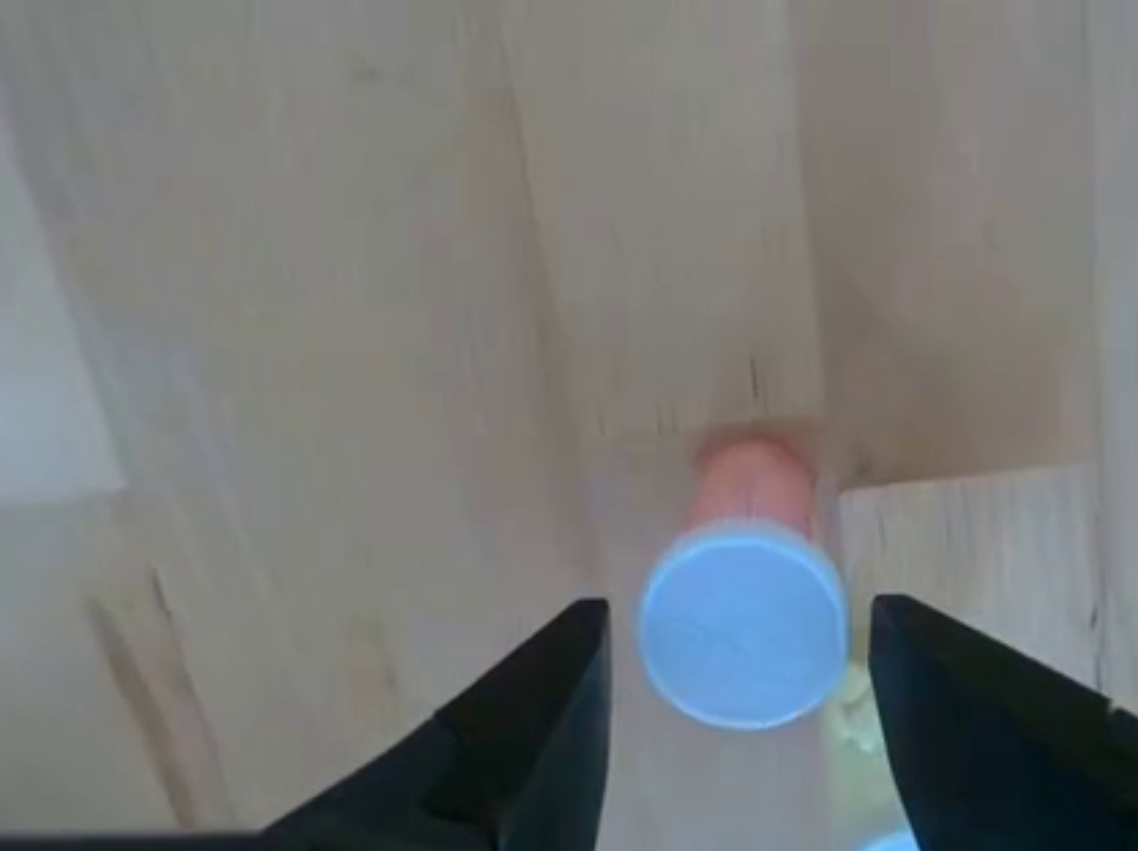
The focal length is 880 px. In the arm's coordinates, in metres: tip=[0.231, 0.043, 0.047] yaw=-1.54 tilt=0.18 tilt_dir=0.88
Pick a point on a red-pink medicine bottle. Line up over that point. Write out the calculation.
Red-pink medicine bottle: at (743, 623)
Going straight down, the gripper lands at: (753, 633)
Offset right in the image ≈ -0.002 m
Offset up in the image ≈ 0.004 m
Image right, in the arm's axes = (cos(yaw), sin(yaw)) = (cos(-1.54), sin(-1.54)) = (0.031, -1.000)
Image up, in the arm's axes = (-sin(yaw), cos(yaw)) = (1.000, 0.031)
Move = offset right × image right + offset up × image up = -0.002 × (0.031, -1.000) + 0.004 × (1.000, 0.031) = (0.004, 0.002) m
Goal = tip + move = (0.231, 0.043) + (0.004, 0.002) = (0.235, 0.045) m
Length of the move = √(0.004² + 0.002²) = 0.004 m
Lined up before moving (within 0.02 m)? 0.004 < 0.02, so yes
